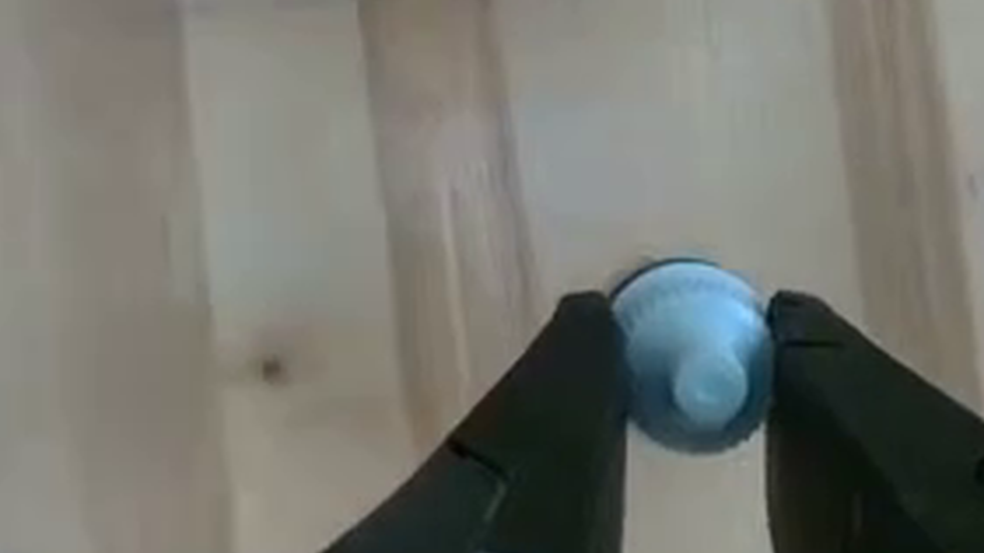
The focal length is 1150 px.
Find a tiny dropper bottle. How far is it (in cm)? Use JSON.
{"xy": [684, 358], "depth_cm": 9.8}
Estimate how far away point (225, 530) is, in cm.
19.8
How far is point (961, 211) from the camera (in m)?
0.197
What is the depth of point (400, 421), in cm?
19.7
